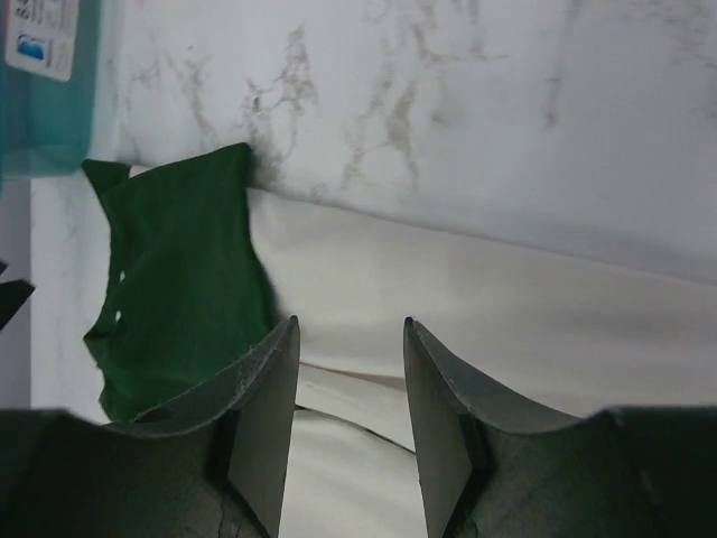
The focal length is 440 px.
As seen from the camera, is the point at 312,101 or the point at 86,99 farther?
the point at 86,99

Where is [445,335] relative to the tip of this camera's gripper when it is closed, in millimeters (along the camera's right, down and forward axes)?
(45, 11, 64)

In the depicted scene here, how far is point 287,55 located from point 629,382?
0.810ft

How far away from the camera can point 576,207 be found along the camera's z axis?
17.5 cm

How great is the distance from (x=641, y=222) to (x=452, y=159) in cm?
8.3

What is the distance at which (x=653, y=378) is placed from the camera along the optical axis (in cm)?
16.3

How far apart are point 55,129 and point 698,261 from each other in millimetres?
473

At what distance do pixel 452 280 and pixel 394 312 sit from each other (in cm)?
3.7

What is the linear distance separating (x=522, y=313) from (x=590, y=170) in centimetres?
6.4

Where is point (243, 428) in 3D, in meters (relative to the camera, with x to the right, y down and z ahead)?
(-0.019, 0.027, 0.075)

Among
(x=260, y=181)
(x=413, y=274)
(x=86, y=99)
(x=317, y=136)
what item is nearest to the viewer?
(x=413, y=274)

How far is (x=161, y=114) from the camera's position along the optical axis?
348 millimetres

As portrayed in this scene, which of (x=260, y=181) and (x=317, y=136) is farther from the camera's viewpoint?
(x=260, y=181)

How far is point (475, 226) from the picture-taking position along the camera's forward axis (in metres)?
0.201

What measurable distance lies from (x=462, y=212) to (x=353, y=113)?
3.31 inches

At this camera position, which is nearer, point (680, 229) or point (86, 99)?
point (680, 229)

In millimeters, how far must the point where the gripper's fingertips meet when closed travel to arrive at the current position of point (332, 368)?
116

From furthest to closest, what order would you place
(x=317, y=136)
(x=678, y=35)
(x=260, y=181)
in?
(x=260, y=181), (x=317, y=136), (x=678, y=35)

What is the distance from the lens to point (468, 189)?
0.202 metres

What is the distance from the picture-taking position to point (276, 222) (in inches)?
10.56

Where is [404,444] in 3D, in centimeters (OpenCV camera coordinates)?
(2.6, 9.2, 23.1)

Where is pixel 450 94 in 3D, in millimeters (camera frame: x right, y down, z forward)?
(44, -82, 204)

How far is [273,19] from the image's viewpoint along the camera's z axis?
0.268 m

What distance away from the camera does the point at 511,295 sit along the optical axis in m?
0.193

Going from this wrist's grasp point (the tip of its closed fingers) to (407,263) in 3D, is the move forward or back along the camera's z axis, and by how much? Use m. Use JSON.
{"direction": "forward", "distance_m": 0.074}

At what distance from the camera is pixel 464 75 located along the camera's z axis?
19.9cm

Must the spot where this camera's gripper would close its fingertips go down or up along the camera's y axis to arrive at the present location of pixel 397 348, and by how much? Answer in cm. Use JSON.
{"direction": "down", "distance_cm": 2.0}
